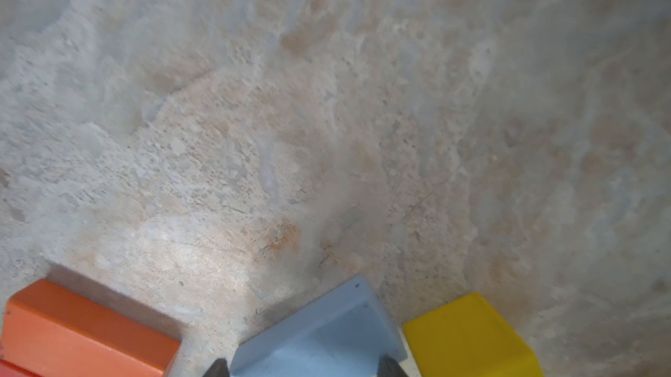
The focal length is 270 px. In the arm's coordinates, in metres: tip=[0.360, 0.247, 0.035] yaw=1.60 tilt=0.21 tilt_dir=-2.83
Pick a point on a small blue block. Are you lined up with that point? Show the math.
Small blue block: at (316, 354)
Spot straight below the gripper: (306, 359)
Offset right in the picture: about 0.004 m
Offset up in the picture: about 0.002 m
Picture right, in the arm's axes = (cos(yaw), sin(yaw)) = (cos(1.60), sin(1.60)) = (-0.029, 1.000)
Picture up, in the arm's axes = (-sin(yaw), cos(yaw)) = (-1.000, -0.029)
Move = offset right * picture right + offset up * picture up = 0.004 * (-0.029, 1.000) + 0.002 * (-1.000, -0.029) = (-0.002, 0.004) m
New position = tip + move = (0.360, 0.247) + (-0.002, 0.004) = (0.358, 0.251) m
Length of the move = sqrt((-0.002)^2 + 0.004^2) = 0.004 m
Lined up (within 0.02 m)? 0.004 < 0.02, so yes
